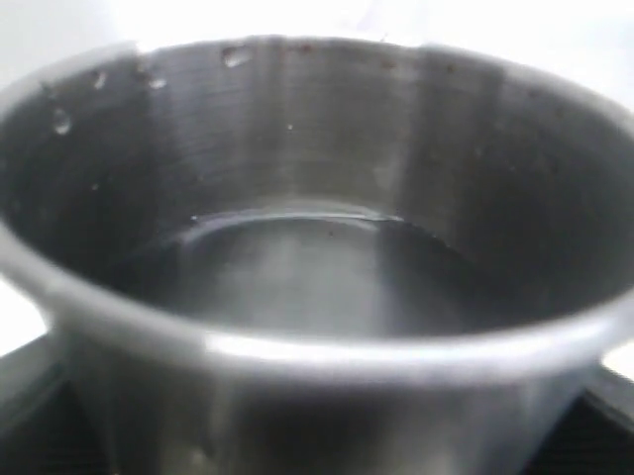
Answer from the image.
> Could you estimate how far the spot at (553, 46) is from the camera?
27.4 cm.
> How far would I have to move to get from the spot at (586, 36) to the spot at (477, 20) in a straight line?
7.3 cm.
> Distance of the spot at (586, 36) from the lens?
27.7 cm.
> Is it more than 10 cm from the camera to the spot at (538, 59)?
Yes.
